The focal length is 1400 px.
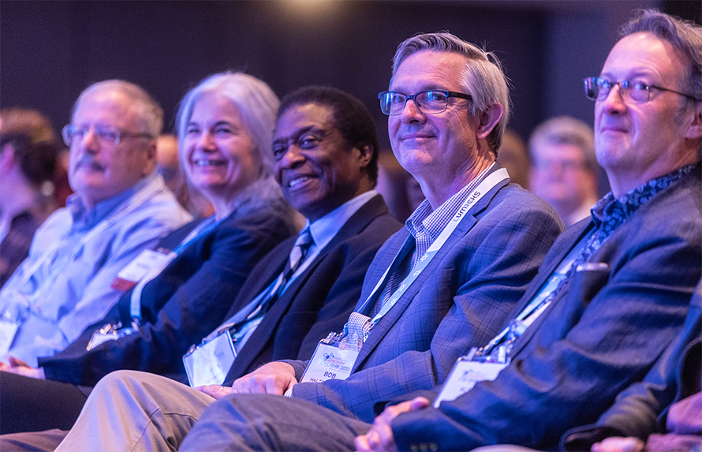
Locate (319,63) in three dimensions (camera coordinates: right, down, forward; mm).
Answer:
(-302, -1538, 13273)

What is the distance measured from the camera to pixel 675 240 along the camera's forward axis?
9.16 ft

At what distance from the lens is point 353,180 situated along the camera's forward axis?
5418 mm

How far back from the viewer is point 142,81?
1264cm

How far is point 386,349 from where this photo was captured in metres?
3.77

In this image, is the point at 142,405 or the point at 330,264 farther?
the point at 330,264

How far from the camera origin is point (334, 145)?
5.37m

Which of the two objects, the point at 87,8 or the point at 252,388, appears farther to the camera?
the point at 87,8

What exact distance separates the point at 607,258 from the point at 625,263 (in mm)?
107

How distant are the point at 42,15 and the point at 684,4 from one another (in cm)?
845

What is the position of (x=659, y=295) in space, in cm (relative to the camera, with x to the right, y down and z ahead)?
(61, 14, 277)

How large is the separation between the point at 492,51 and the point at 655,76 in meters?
1.62

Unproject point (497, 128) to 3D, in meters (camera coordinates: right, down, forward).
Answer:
(0.46, -0.31, 4.42)

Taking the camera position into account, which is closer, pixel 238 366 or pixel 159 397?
pixel 159 397

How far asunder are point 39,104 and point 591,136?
5597 millimetres

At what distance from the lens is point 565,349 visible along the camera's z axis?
9.12 ft

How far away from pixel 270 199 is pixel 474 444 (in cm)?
359

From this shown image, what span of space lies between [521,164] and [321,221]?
130 inches

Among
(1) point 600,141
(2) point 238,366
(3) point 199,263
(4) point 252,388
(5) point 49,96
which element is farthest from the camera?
(5) point 49,96

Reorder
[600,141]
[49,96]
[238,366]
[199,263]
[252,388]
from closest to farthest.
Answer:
[600,141] → [252,388] → [238,366] → [199,263] → [49,96]

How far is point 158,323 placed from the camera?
571 cm

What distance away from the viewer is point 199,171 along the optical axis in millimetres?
6547

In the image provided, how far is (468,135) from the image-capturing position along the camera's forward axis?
4238 mm
